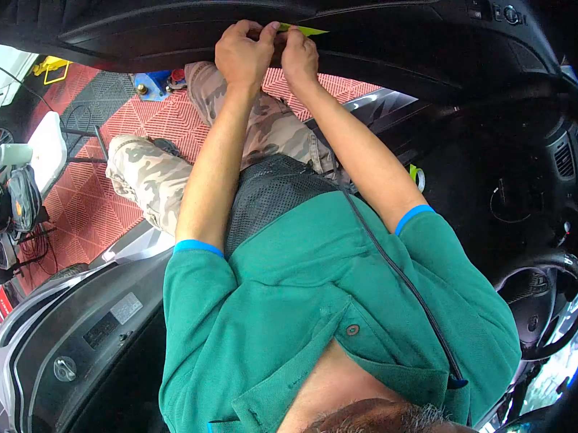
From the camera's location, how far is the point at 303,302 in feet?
0.752

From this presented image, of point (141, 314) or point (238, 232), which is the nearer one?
point (238, 232)

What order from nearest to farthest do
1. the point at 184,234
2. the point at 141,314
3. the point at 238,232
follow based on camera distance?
the point at 184,234 < the point at 238,232 < the point at 141,314

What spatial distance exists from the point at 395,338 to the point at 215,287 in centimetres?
19.8

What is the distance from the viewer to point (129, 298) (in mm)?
387

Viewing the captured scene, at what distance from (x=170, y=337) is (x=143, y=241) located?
1.892 ft

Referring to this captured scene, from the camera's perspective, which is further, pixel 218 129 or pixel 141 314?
pixel 141 314

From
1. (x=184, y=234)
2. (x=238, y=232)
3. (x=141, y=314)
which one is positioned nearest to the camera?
(x=184, y=234)

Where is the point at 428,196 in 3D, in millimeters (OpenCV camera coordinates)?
(544, -79, 736)

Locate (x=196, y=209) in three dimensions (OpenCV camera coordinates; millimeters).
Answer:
(-122, -10, 275)

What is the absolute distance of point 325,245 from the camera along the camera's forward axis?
27.4 cm

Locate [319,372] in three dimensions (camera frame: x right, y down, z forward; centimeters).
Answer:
(3.0, 13.3, 15.4)

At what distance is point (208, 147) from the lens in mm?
285

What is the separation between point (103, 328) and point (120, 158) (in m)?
0.380

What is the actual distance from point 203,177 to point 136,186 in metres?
0.236

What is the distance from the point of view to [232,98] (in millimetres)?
284

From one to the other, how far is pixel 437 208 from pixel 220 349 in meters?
0.907

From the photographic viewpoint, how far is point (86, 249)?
90.0 cm

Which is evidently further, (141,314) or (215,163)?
(141,314)

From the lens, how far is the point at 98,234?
2.938 ft

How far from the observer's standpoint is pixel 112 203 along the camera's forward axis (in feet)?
2.899

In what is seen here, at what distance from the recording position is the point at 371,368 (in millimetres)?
133

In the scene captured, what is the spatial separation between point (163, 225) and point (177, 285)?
0.210 m
